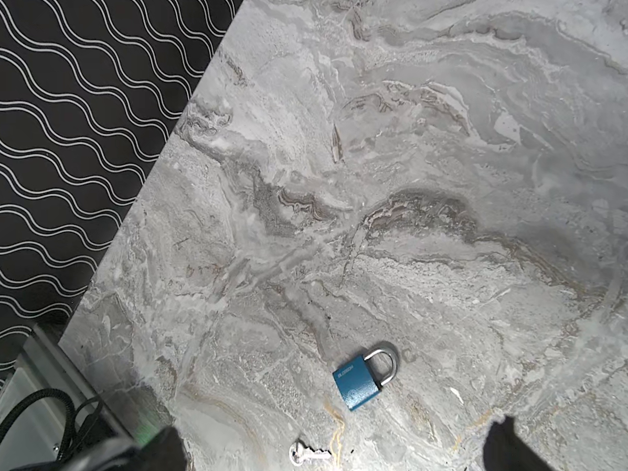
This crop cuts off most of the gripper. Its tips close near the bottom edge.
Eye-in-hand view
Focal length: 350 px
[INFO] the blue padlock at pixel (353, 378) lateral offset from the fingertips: 0.8in to the right.
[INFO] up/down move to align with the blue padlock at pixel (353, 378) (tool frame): 6.6in down.
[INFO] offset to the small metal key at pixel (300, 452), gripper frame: 1.2in to the left, 9.3in down, 6.4in forward.
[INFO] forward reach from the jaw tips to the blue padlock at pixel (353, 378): 7.2in.
